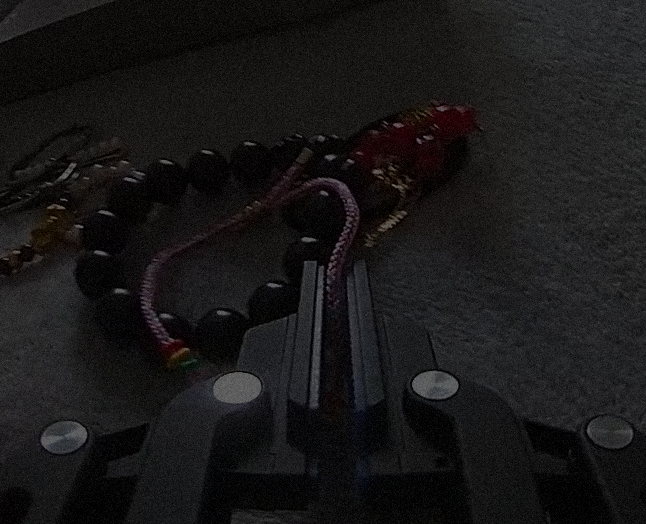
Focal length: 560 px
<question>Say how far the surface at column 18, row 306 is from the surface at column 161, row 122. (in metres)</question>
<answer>Approximately 0.102 m.</answer>
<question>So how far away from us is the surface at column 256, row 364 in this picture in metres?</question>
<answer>Approximately 0.095 m.</answer>
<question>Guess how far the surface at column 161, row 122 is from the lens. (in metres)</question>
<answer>Approximately 0.216 m.</answer>
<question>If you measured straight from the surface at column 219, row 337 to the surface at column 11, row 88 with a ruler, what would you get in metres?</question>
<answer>Approximately 0.225 m.</answer>
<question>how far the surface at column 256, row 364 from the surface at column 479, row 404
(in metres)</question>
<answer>Approximately 0.038 m.</answer>
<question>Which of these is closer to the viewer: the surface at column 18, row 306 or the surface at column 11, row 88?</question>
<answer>The surface at column 18, row 306.</answer>
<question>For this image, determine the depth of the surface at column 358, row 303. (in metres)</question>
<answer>Approximately 0.109 m.</answer>
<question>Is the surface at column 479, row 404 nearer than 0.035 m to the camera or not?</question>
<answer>Nope.</answer>
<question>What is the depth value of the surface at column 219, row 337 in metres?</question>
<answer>Approximately 0.132 m.</answer>
